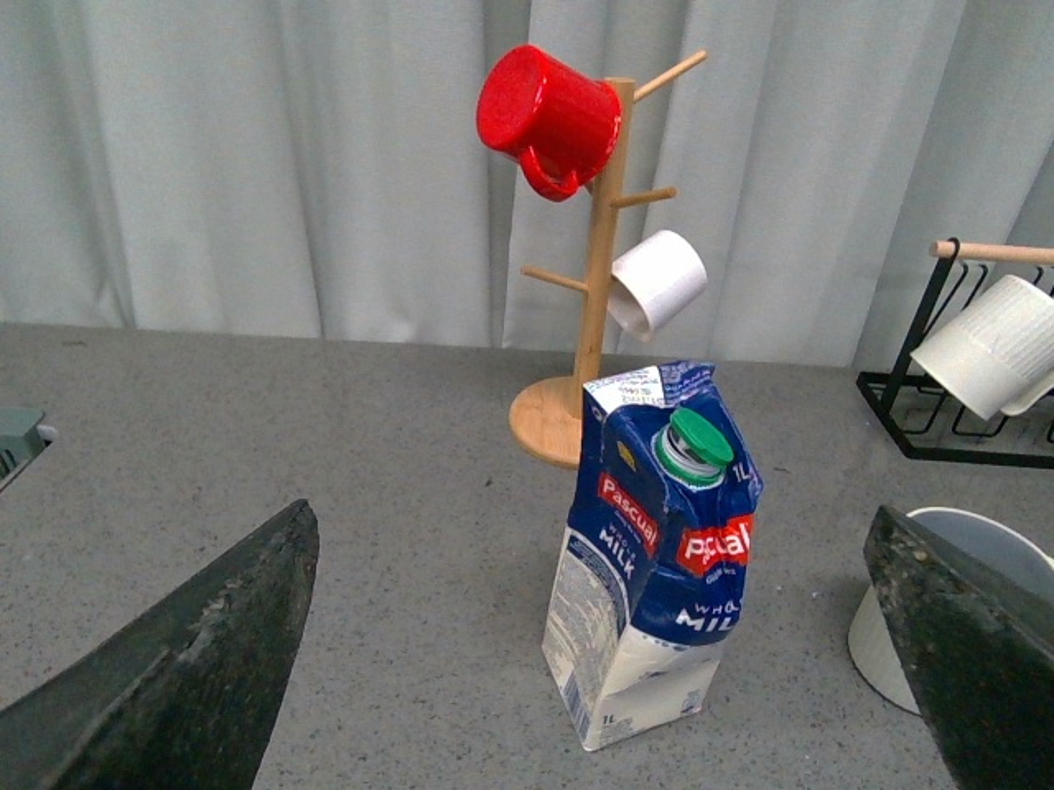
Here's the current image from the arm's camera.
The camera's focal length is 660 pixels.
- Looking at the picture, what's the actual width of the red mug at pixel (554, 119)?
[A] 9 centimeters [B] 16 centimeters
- A
